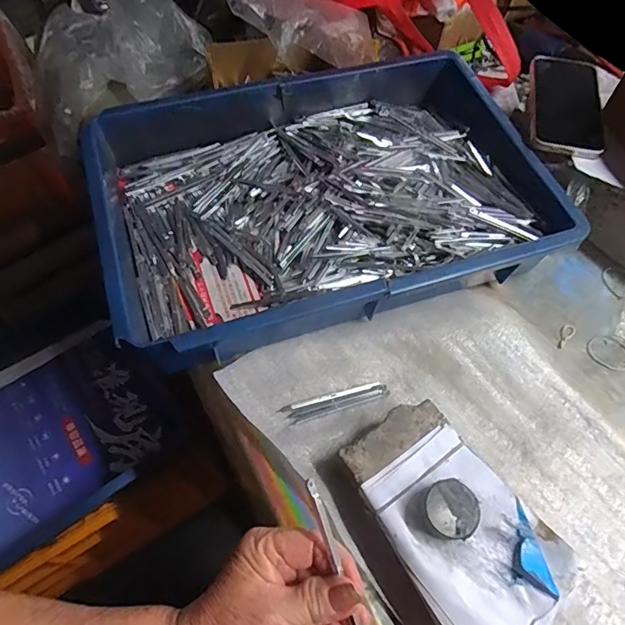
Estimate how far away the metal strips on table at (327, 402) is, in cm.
42.3
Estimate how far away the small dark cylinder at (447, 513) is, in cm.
33.7
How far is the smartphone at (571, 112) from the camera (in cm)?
51.5
